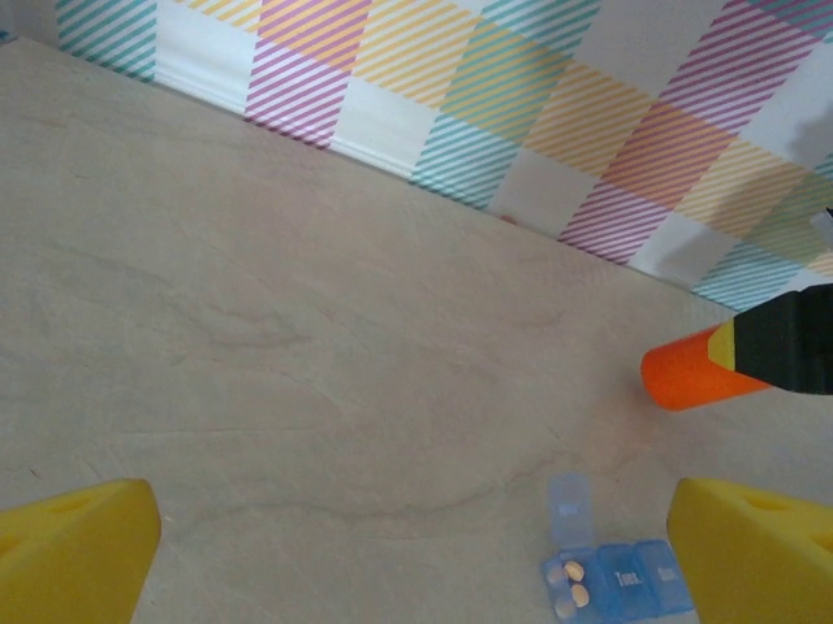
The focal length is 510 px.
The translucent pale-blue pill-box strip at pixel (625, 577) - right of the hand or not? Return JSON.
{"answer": true}
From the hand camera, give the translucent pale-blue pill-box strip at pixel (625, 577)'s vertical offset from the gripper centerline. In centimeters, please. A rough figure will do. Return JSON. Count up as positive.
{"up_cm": -19}
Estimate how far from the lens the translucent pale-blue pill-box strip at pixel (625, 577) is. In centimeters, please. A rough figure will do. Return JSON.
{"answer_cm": 29}
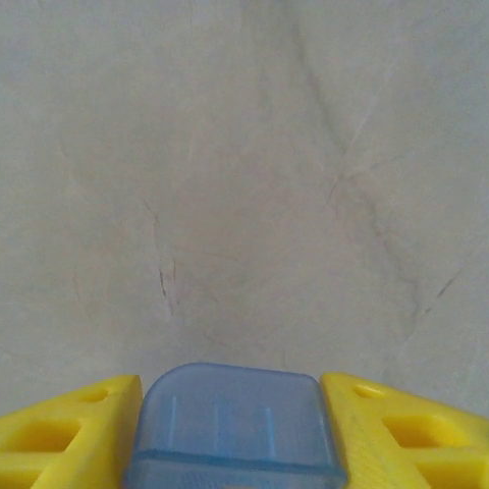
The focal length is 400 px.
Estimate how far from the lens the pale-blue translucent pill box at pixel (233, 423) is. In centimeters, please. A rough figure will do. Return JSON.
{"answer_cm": 8}
